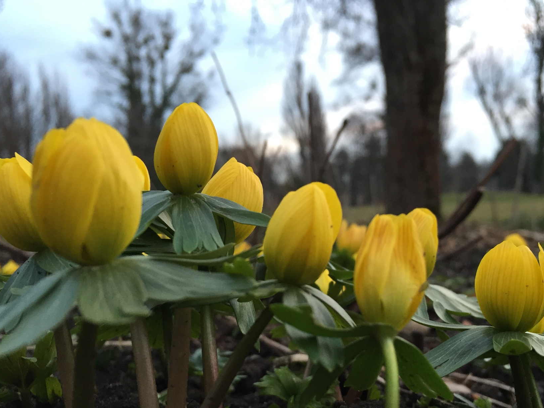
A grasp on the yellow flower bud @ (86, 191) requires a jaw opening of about 20 millimeters.
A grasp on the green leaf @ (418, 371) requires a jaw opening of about 7 millimeters.
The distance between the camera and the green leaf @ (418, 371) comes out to 132 millimeters.
